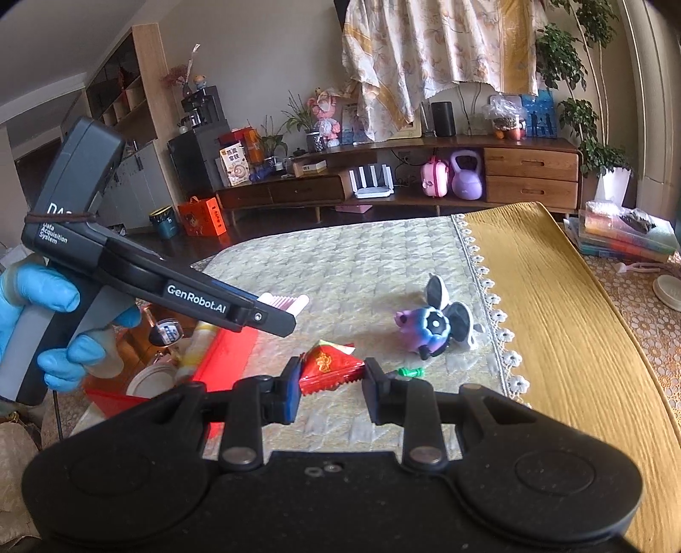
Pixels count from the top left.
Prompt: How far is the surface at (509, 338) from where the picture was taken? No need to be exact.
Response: I'd estimate 0.30 metres.

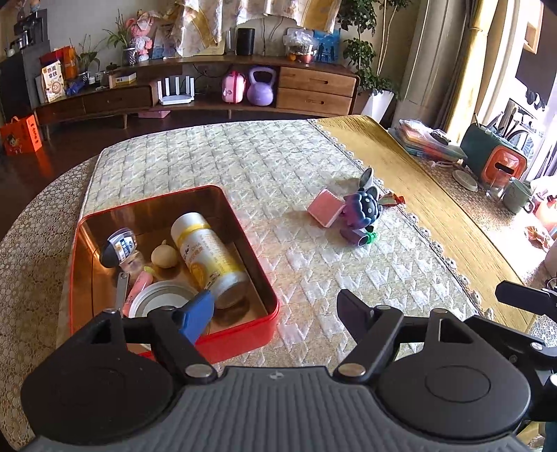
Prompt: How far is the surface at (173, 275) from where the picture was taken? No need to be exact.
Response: I'd estimate 0.27 metres.

